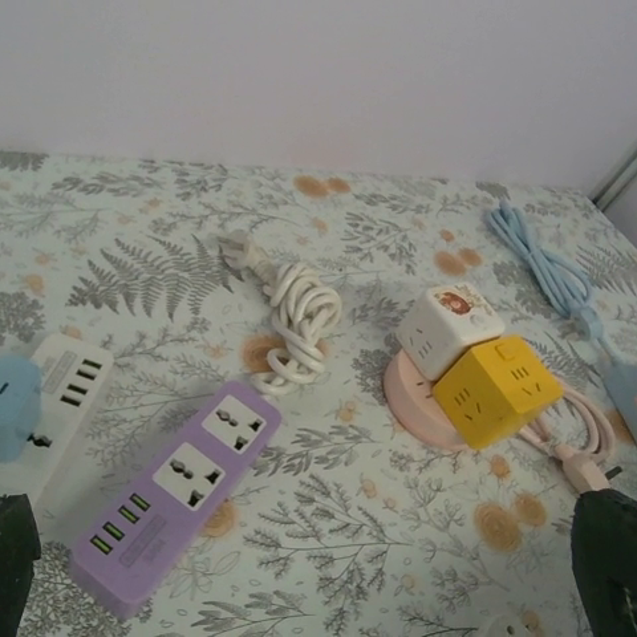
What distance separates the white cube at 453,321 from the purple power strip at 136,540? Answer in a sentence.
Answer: It's about 27.1 cm.
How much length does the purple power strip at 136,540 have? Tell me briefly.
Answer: Around 16.0 cm long.
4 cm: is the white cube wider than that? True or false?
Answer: True.
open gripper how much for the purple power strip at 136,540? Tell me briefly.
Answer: Somewhere near 4.8 cm.
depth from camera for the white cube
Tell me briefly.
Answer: 43.9 cm or so.
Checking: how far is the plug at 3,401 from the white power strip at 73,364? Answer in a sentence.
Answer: The distance is about 7.7 cm.
